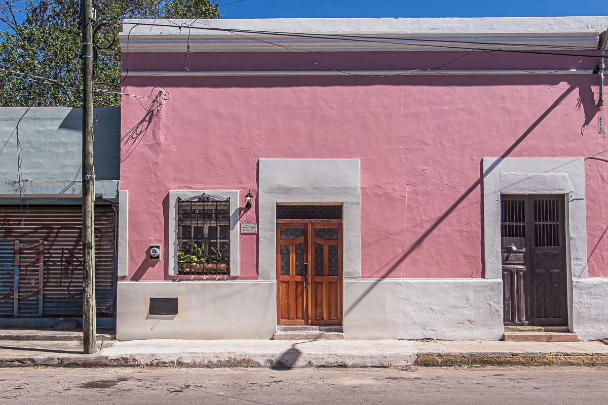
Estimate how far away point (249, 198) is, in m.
9.758
